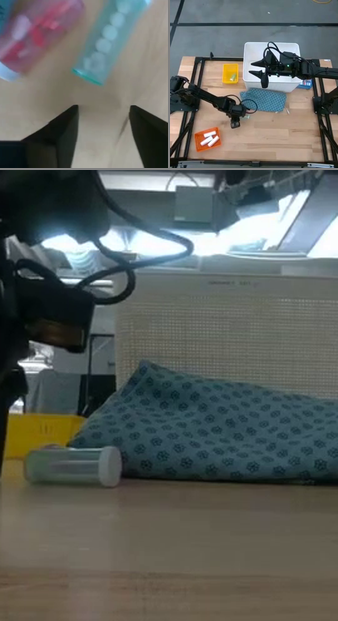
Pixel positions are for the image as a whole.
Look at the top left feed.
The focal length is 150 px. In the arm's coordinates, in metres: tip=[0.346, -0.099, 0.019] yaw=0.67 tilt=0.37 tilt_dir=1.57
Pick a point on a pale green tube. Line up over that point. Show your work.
Pale green tube: at (108, 37)
Where the gripper would land: (99, 109)
Error right in the picture ≈ 0.005 m
Error up in the picture ≈ 0.052 m
Picture right, in the arm's axes = (cos(yaw), sin(yaw)) = (cos(0.67), sin(0.67)) = (0.784, 0.621)
Picture up, in the arm's axes = (-sin(yaw), cos(yaw)) = (-0.621, 0.784)
Move = error right * picture right + error up * picture up = 0.005 * (0.784, 0.621) + 0.052 * (-0.621, 0.784) = (-0.028, 0.044) m
Goal = tip + move = (0.346, -0.099) + (-0.028, 0.044) = (0.318, -0.055) m
Distance to move = sqrt((-0.028)^2 + 0.044^2) = 0.052 m
Lined up already (within 0.02 m)? 0.052 >= 0.02, so no
